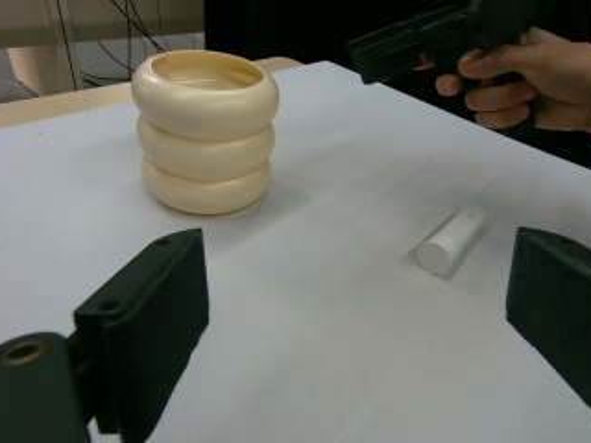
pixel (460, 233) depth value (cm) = 30
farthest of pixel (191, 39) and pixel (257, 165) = pixel (191, 39)
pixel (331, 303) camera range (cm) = 27
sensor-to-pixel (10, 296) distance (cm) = 25
